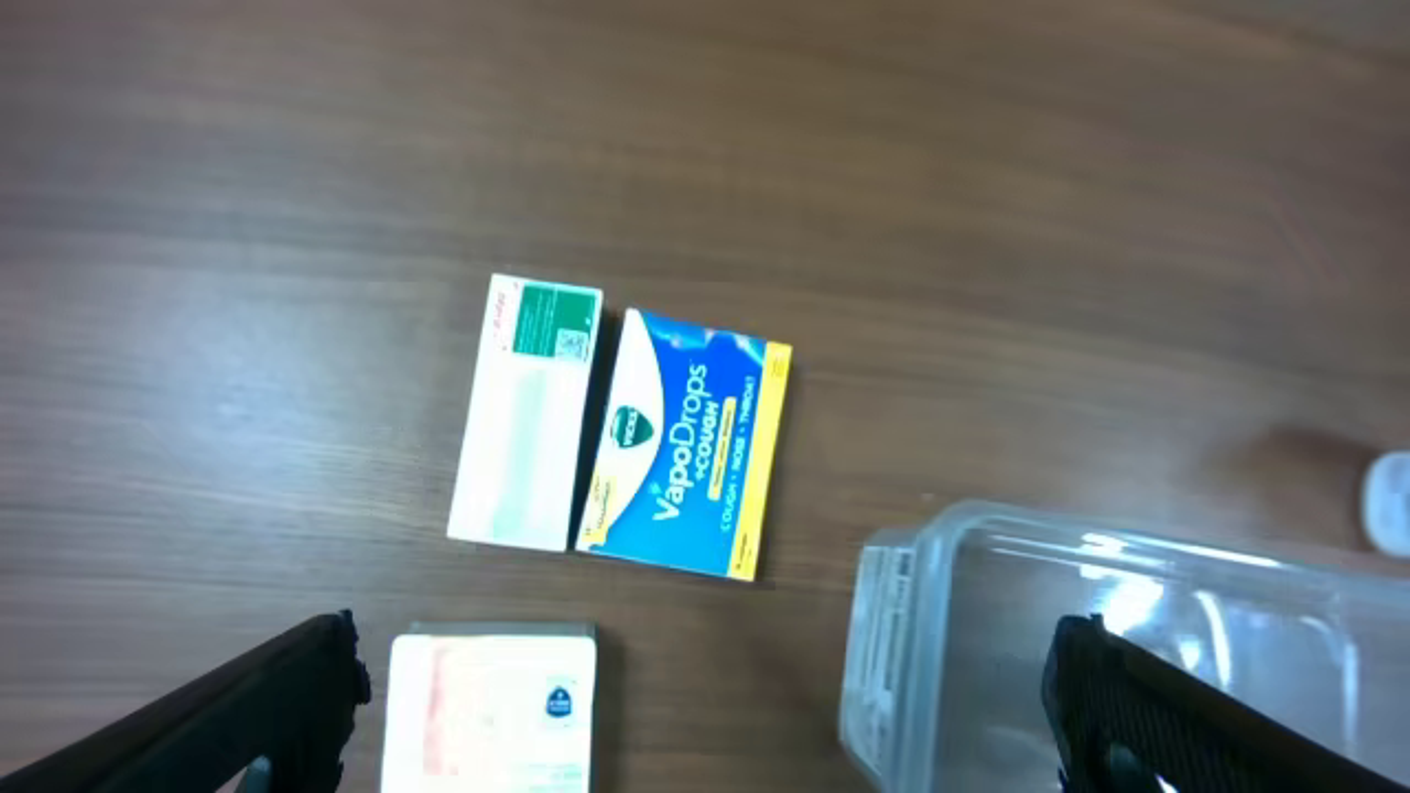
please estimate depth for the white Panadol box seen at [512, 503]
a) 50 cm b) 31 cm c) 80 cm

b

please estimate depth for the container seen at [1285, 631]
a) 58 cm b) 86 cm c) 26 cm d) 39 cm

d

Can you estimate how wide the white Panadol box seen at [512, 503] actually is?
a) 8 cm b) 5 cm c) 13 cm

b

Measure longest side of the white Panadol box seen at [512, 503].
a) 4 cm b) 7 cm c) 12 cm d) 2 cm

c

